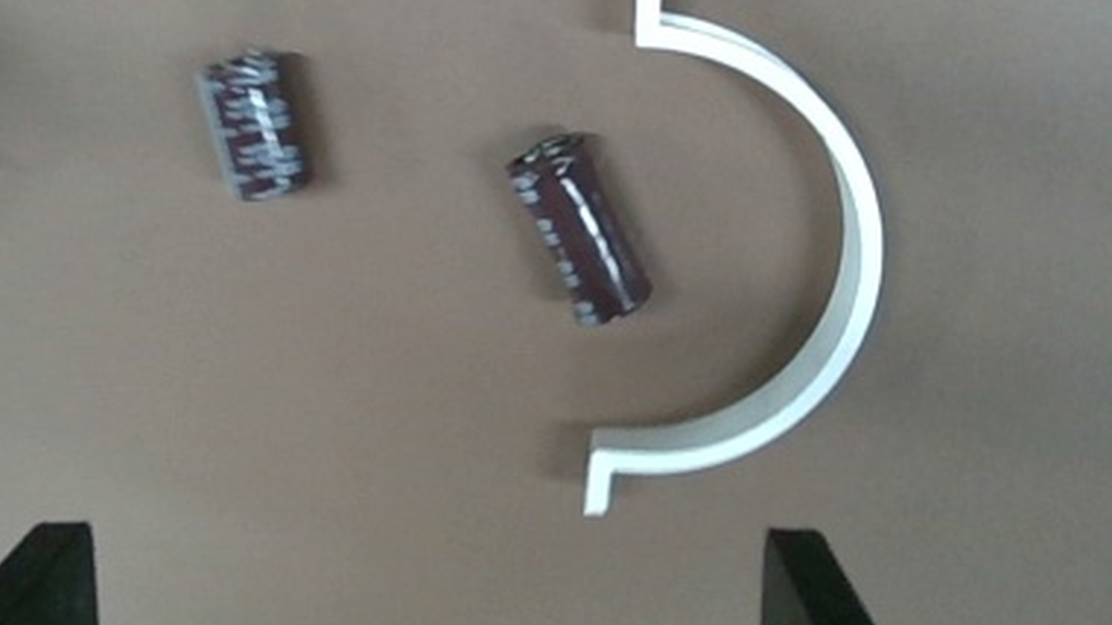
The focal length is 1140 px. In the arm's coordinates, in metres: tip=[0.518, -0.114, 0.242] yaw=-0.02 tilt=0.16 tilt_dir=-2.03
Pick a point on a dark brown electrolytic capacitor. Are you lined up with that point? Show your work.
Dark brown electrolytic capacitor: pixel (558, 185)
Going straight down, the gripper lands at: (515, 186)
Offset right in the picture ≈ 0.015 m
Offset up in the picture ≈ 0.000 m
Picture right, in the arm's axes = (cos(yaw), sin(yaw)) = (cos(-0.02), sin(-0.02)) = (1.000, -0.020)
Picture up, in the arm's axes = (-sin(yaw), cos(yaw)) = (0.020, 1.000)
Move = offset right * picture right + offset up * picture up = 0.015 * (1.000, -0.020) + 0.000 * (0.020, 1.000) = (0.015, 0.000) m
New position = tip + move = (0.518, -0.114) + (0.015, 0.000) = (0.533, -0.114) m
Length of the move = sqrt(0.015^2 + 0.000^2) = 0.015 m
Lined up (within 0.02 m)? 0.015 < 0.02, so yes
